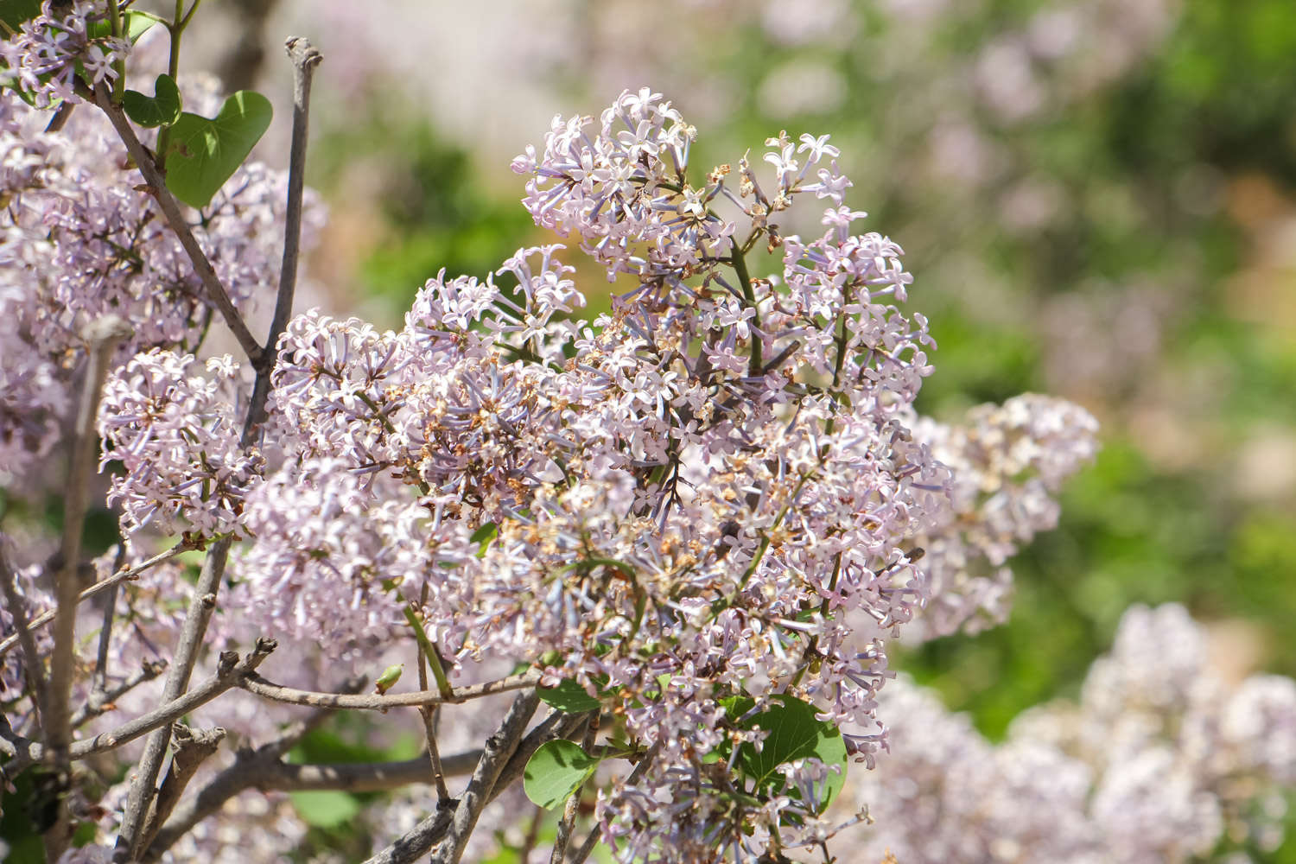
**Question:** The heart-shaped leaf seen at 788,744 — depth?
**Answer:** About 42.6 centimetres.

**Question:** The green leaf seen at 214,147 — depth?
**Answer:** About 47.5 centimetres.

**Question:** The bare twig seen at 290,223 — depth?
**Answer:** About 48.2 centimetres.

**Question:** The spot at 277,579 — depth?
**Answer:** About 38.6 centimetres.

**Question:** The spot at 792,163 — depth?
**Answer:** About 43.6 centimetres.

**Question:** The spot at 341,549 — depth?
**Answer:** About 38.7 centimetres.

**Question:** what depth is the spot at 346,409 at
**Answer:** Depth: 42.4 centimetres.

